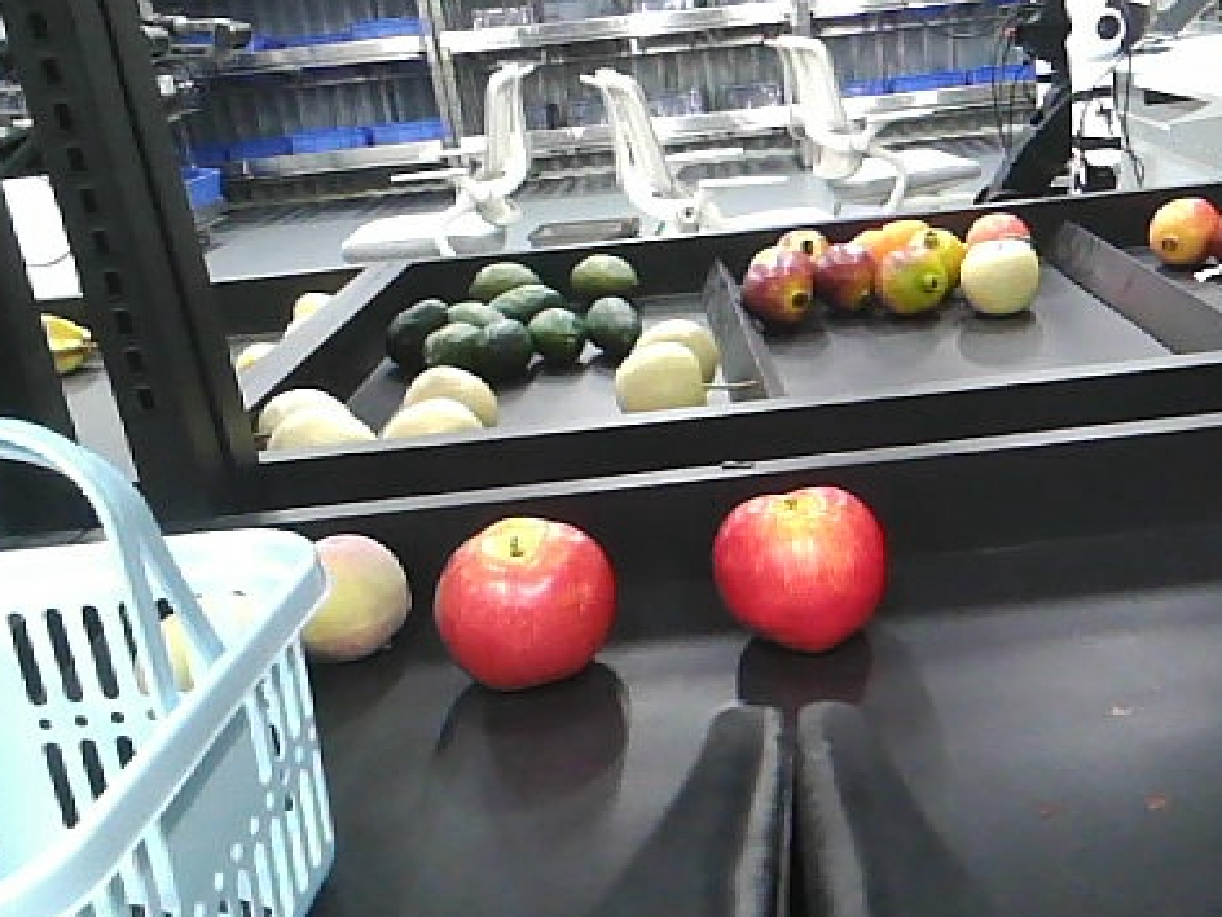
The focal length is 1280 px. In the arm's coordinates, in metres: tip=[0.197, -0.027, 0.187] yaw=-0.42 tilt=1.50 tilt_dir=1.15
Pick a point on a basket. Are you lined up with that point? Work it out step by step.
Basket: pixel (146, 819)
Spot straight below the gripper: below the picture
Offset right in the picture ~ -0.198 m
Offset up in the picture ~ 0.212 m
Picture right, in the arm's axes = (cos(yaw), sin(yaw)) = (cos(-0.42), sin(-0.42)) = (0.913, -0.408)
Picture up, in the arm's axes = (-sin(yaw), cos(yaw)) = (0.408, 0.913)
Move = offset right * picture right + offset up * picture up = -0.198 * (0.913, -0.408) + 0.212 * (0.408, 0.913) = (-0.094, 0.274) m
Goal = tip + move = (0.197, -0.027) + (-0.094, 0.274) = (0.103, 0.247) m
Length of the move = sqrt((-0.094)**2 + 0.274**2) = 0.290 m
Lined up (within 0.02 m)? 0.290 >= 0.02, so no
